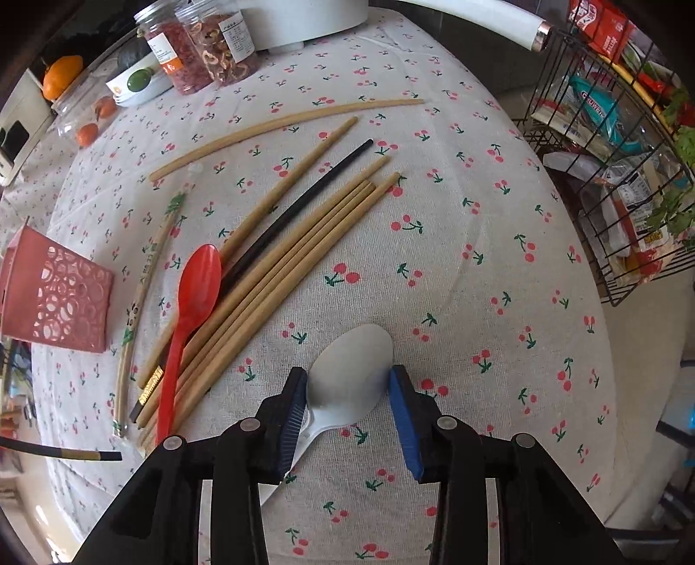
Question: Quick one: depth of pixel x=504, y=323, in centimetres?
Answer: ~12.4 cm

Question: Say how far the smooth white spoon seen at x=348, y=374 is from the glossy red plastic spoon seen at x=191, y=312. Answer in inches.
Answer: ~3.5 in

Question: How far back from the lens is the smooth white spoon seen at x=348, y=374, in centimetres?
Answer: ~11.6 cm

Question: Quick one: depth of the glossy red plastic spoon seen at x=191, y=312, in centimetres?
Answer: ~12.7 cm

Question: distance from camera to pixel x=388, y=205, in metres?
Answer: ~0.145 m

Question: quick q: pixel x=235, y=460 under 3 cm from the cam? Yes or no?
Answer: no

